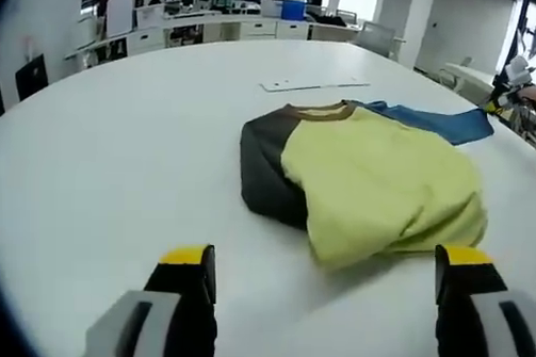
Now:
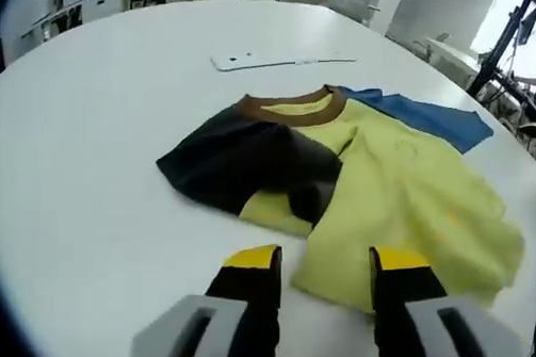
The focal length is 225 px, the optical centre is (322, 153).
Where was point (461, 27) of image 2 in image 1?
[484, 48]
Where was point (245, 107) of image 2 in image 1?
[287, 111]
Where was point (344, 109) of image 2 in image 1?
[353, 113]
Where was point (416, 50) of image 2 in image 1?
[442, 77]
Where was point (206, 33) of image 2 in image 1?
[253, 67]
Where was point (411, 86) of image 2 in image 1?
[419, 101]
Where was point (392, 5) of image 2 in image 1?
[418, 35]
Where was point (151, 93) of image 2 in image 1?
[220, 102]
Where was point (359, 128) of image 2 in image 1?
[363, 122]
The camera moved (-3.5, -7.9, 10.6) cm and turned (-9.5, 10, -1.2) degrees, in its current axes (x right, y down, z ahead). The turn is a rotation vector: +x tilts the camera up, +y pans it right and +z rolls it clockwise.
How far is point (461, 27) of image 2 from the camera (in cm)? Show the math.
Match in image 1: (484, 48)
Lens distortion: too large to triangulate
Depth by eye ≈ 330.2 cm
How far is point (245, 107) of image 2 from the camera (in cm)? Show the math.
Match in image 1: (287, 111)
Lens distortion: small
Without the rotation = (287, 111) rotated by (9.5, -10, 1.2) degrees = (244, 67)
Parallax in y = 67 − 107 = -40 px
Pixels from centre = 67 − 153 = -86 px
Depth = (focal length × move down − pixels from centre × move ahead) / parallax = (225 × (-7.9) − (-86) × 10.6) / (-40) = (-1777.5 − (-911.6)) / (-40) = -865.9 / (-40) = 21.6 cm
